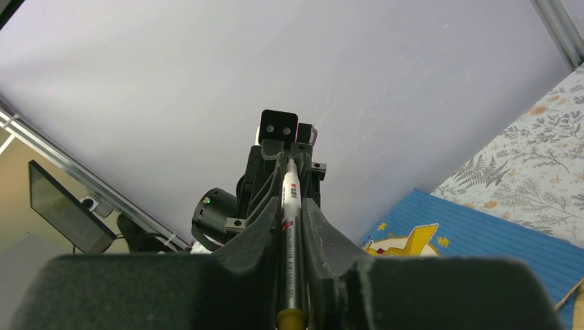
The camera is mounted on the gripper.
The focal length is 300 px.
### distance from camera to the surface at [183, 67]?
26 inches.

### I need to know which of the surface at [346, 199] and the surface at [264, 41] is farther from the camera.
The surface at [346, 199] is further away.

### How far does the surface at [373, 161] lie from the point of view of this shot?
The depth is 30 inches.

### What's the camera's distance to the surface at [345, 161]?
Approximately 29 inches.

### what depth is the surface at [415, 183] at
Around 31 inches.

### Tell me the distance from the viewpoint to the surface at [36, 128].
26 inches or so.

